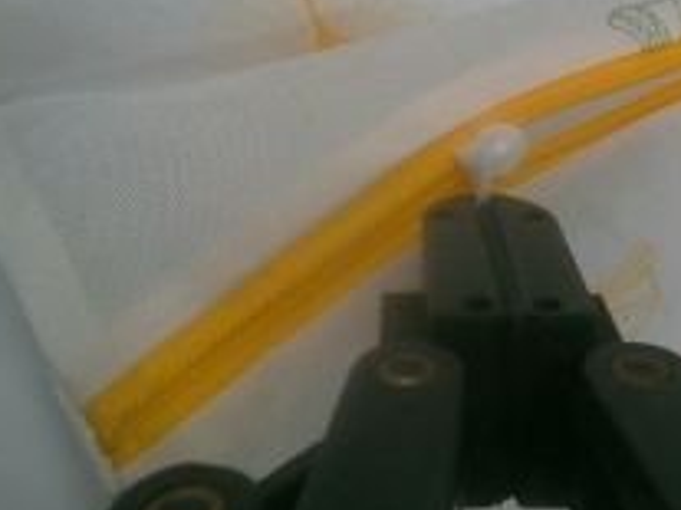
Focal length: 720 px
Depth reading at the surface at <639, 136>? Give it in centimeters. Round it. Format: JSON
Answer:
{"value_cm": 17}
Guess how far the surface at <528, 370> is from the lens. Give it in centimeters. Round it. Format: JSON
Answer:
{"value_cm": 8}
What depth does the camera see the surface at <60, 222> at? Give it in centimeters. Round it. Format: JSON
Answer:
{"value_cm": 12}
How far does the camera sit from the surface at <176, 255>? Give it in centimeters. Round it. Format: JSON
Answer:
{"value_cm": 12}
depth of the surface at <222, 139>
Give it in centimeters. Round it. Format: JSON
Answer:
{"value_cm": 13}
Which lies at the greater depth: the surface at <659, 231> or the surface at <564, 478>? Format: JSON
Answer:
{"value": "surface at <659, 231>"}
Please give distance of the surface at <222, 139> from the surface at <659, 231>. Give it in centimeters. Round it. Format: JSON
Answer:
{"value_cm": 11}
